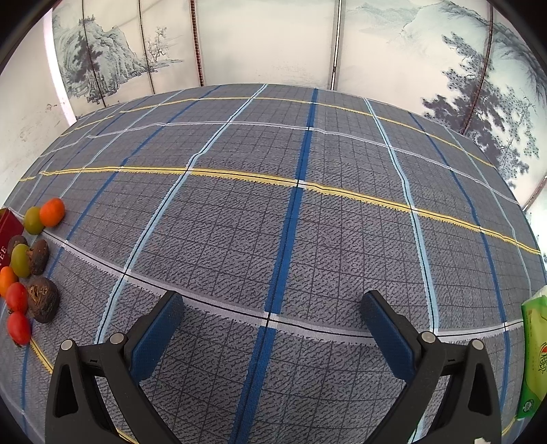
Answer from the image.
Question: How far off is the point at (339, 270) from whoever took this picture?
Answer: 12.3 cm

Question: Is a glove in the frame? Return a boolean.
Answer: False

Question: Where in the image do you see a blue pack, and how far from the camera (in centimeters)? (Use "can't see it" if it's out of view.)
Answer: can't see it

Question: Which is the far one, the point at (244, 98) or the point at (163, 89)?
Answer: The point at (163, 89)

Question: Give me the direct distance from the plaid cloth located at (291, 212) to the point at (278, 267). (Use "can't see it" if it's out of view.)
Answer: 4.5 cm

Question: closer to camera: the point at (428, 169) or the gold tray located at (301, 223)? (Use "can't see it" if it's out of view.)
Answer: can't see it

